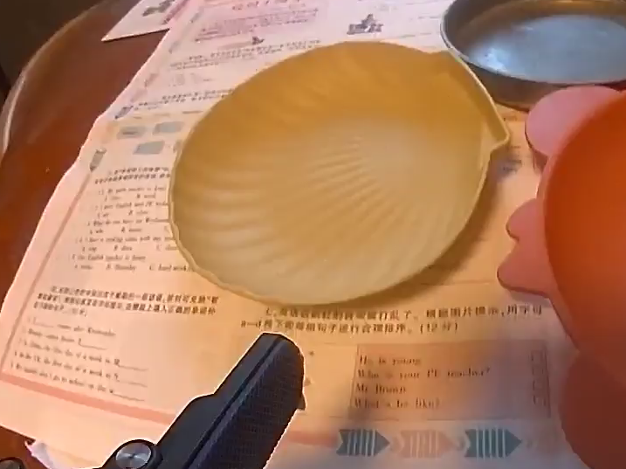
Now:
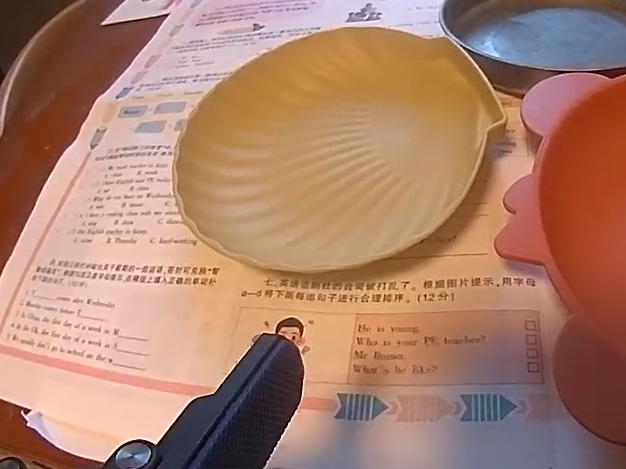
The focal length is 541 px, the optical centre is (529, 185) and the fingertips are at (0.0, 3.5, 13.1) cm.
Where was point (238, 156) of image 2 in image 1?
[235, 179]
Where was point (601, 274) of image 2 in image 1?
[609, 302]
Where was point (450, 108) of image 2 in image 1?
[452, 126]
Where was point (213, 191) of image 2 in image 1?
[209, 218]
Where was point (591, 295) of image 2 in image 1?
[598, 325]
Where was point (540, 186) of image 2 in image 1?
[545, 209]
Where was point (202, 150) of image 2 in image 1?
[198, 174]
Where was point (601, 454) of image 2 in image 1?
out of view
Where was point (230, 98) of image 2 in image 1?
[227, 118]
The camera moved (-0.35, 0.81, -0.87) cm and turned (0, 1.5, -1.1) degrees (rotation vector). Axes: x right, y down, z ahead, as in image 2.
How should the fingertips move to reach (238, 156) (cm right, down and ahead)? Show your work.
In image 1: (235, 179)
Lens distortion: large, but it mostly cancels out here
Corrected for the turn = (235, 179) rotated by (0, -1.5, 1.1) degrees = (217, 173)
Shift in x = 217 - 238 = -21 px
Pixels from centre = 217 - 529 = -312 px
Depth = (focal length · move right - pixels from centre · move ahead) / shift = (541 · (-0.35) - (-312) · (-0.87)) / (-21) = (-189.35 - 271.44) / (-21) = -460.79 / (-21) = 21.9 cm
Right of the camera ≈ -13.2 cm
Down from the camera ≈ -1.3 cm
From the fingertips = (right, down, depth) - fingertips = (-13.2, -1.3, 21.9) - (0.0, 3.5, 13.1) = (-13.2, -4.8, 8.8) cm
Between the fingers? no
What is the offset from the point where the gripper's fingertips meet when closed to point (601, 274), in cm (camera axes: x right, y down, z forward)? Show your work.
In image 1: (609, 302)
Lens distortion: small
Corrected for the turn = (609, 302) rotated by (0, -1.5, 1.1) degrees = (592, 303)
Shift in y = 303 - 274 = 29 px
Pixels from centre = 303 - 185 = 118 px
Depth = (focal length · move down - pixels from centre · move ahead) / shift = (541 · 0.81 - 118 · (-0.87)) / 29 = (438.21 - (-102.66)) / 29 = 540.87 / 29 = 18.7 cm
Right of the camera = (x - centre x) · depth / focal length = (601 - 529) · 18.7 / 541 = 2.5 cm
Down from the camera = (y - centre y) · depth / focal length = (274 - 185) · 18.7 / 541 = 3.1 cm
From the fingertips = (right, down, depth) - fingertips = (2.5, 3.1, 18.7) - (0.0, 3.5, 13.1) = (2.5, -0.4, 5.6) cm
Between the fingers? no
